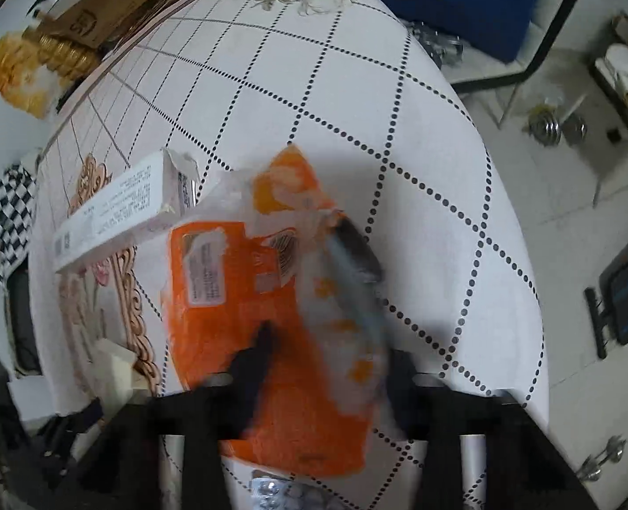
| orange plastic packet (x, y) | 279,320 |
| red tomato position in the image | Not in frame |
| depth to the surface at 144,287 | 7.5 inches |
